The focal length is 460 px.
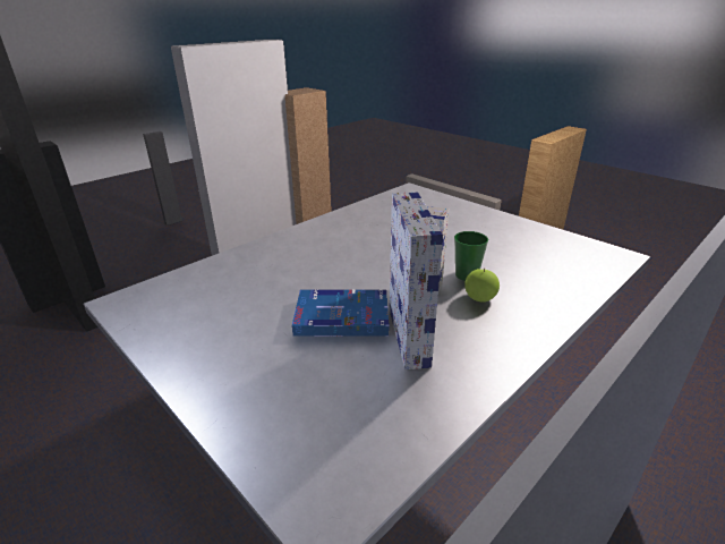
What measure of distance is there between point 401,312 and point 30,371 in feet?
7.183

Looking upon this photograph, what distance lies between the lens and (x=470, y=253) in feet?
3.626

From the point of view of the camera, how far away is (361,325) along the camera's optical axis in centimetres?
95.6

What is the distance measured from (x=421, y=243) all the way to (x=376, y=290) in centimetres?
34.3

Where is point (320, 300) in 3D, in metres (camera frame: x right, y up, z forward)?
(-0.095, -0.065, 1.035)

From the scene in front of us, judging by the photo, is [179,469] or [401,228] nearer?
[401,228]

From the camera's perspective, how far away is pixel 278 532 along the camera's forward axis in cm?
61.2

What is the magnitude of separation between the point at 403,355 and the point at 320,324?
0.190 m

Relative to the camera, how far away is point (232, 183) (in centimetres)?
211.0

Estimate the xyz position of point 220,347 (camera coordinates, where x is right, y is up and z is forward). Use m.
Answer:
(-0.289, -0.153, 0.942)

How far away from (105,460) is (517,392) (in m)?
1.666

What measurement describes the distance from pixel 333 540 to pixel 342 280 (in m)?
0.650

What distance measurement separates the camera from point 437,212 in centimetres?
102.7

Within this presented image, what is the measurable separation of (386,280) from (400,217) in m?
0.355

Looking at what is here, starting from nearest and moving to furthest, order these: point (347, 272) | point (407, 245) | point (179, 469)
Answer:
point (407, 245) < point (347, 272) < point (179, 469)

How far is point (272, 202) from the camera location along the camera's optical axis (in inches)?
90.72

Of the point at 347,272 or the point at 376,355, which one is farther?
the point at 347,272

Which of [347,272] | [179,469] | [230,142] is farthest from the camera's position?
[230,142]

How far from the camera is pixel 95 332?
248.6cm

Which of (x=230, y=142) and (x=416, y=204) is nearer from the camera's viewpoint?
(x=416, y=204)

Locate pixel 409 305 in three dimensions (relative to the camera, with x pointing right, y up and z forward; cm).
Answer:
(8.2, -5.8, 80.4)

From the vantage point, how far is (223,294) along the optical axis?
43.89 inches

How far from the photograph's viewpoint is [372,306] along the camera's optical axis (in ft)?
3.327
